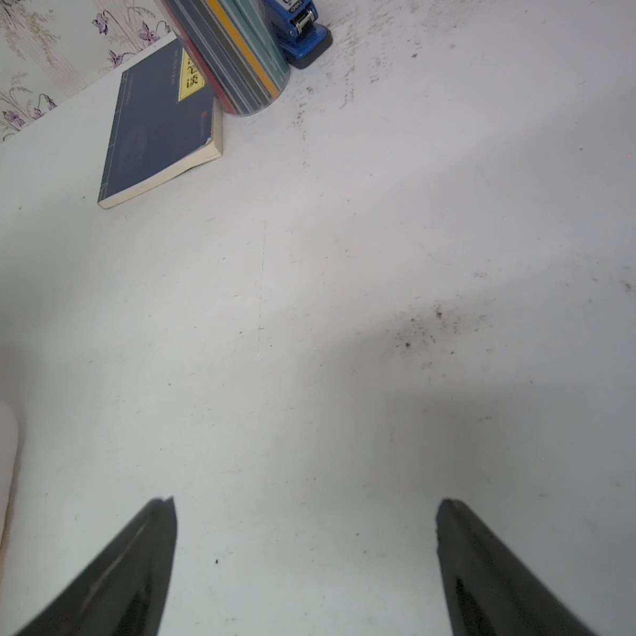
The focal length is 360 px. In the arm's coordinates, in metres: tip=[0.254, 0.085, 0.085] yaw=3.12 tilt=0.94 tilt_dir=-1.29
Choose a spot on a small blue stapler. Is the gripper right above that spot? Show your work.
Small blue stapler: pixel (297, 27)
Spot straight below the gripper: (365, 507)
Gap right in the image ≈ -0.026 m
Gap up in the image ≈ 0.314 m
Image right, in the arm's axes = (cos(yaw), sin(yaw)) = (cos(3.12), sin(3.12)) = (-1.000, 0.022)
Image up, in the arm's axes = (-sin(yaw), cos(yaw)) = (-0.022, -1.000)
Move = gap right × image right + gap up × image up = -0.026 × (-1.000, 0.022) + 0.314 × (-0.022, -1.000) = (0.019, -0.315) m
Target = tip + move = (0.254, 0.085) + (0.019, -0.315) = (0.273, -0.230) m
Length of the move = √(0.019² + (-0.315)²) = 0.316 m
Lined up (within 0.02 m)? 0.316 ≥ 0.02, so no
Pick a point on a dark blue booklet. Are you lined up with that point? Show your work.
Dark blue booklet: pixel (159, 126)
Spot straight below the gripper: (365, 507)
Gap right in the image ≈ -0.170 m
Gap up in the image ≈ 0.292 m
Image right, in the arm's axes = (cos(yaw), sin(yaw)) = (cos(3.12), sin(3.12)) = (-1.000, 0.022)
Image up, in the arm's axes = (-sin(yaw), cos(yaw)) = (-0.022, -1.000)
Move = gap right × image right + gap up × image up = -0.170 × (-1.000, 0.022) + 0.292 × (-0.022, -1.000) = (0.164, -0.296) m
Target = tip + move = (0.254, 0.085) + (0.164, -0.296) = (0.418, -0.211) m
Length of the move = √(0.164² + (-0.296)²) = 0.338 m
Lined up (within 0.02 m)? 0.338 ≥ 0.02, so no
